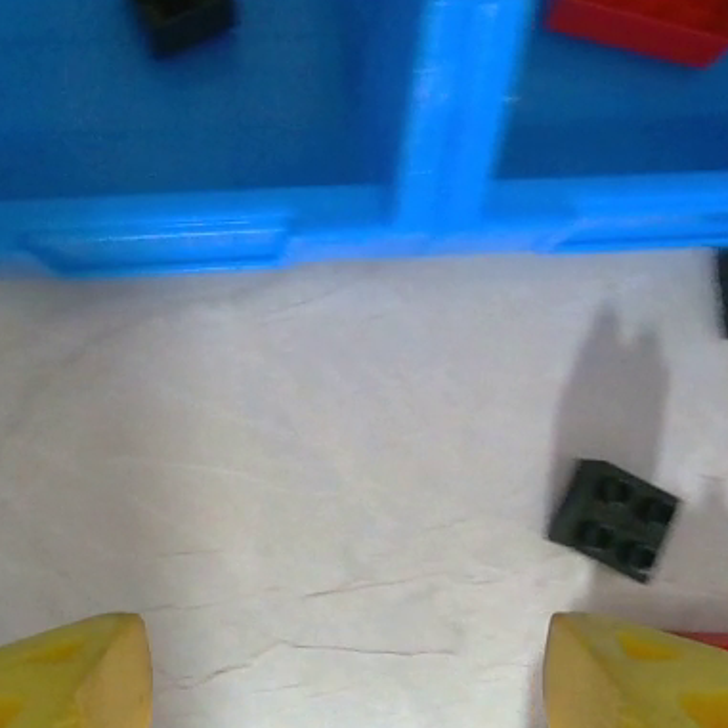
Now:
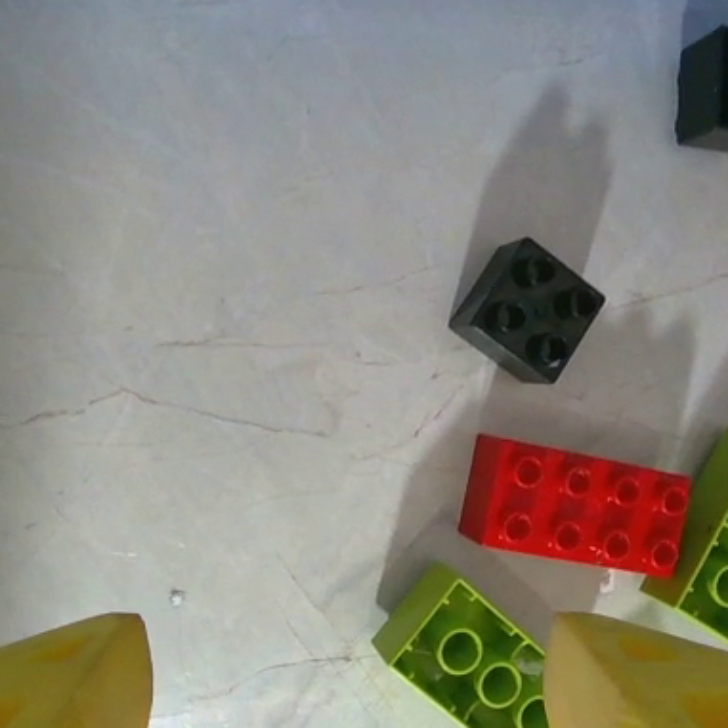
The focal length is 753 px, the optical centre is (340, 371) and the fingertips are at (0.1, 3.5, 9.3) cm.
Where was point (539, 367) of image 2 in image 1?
[631, 572]
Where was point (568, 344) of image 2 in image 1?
[654, 549]
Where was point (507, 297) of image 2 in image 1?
[593, 517]
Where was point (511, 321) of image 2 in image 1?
[599, 539]
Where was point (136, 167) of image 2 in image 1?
[261, 451]
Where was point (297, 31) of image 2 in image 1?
[377, 310]
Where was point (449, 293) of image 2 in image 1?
[540, 508]
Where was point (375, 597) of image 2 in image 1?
out of view
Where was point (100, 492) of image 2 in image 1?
out of view
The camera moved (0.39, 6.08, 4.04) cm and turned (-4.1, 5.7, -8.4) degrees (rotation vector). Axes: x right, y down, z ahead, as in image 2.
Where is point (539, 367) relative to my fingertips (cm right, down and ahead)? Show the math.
Same point in image 1: (631, 572)
Lens distortion: small
Without the rotation = (631, 572) rotated by (4.1, -5.7, 8.4) degrees = (517, 543)
Disparity in y = 543 − 367 = 176 px
Pixels from centre = 543 − 371 = 172 px
Depth = (focal length × move down − pixels from centre × move ahead) / disparity = (753 × 6.08 − 172 × 4.04) / 176 = (4578.24 − 694.88) / 176 = 3883.36 / 176 = 22.1 cm
Right of the camera = (x − centre x) × depth / focal length = (539 − 340) × 22.1 / 753 = 5.8 cm
Down from the camera = (y − centre y) × depth / focal length = (367 − 371) × 22.1 / 753 = -0.1 cm
From the fingertips = (right, down, depth) − fingertips = (5.8, -0.1, 22.1) − (0.1, 3.5, 9.3) = (5.7, -3.6, 12.8) cm
Would the fingertips close on that exact spot? no
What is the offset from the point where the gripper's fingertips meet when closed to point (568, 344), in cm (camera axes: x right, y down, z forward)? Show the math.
Same point in image 1: (654, 549)
Lens distortion: small
Without the rotation = (654, 549) rotated by (4.1, -5.7, 8.4) degrees = (542, 524)
Disparity in y = 524 − 344 = 180 px
Pixels from centre = 524 − 371 = 153 px
Depth = (focal length × move down − pixels from centre × move ahead) / disparity = (753 × 6.08 − 153 × 4.04) / 180 = (4578.24 − 618.12) / 180 = 3960.12 / 180 = 22.0 cm
Right of the camera = (x − centre x) × depth / focal length = (568 − 340) × 22.0 / 753 = 6.7 cm
Down from the camera = (y − centre y) × depth / focal length = (344 − 371) × 22.0 / 753 = -0.8 cm
From the fingertips = (right, down, depth) − fingertips = (6.7, -0.8, 22.0) − (0.1, 3.5, 9.3) = (6.6, -4.3, 12.7) cm
Would the fingertips close on that exact spot? no
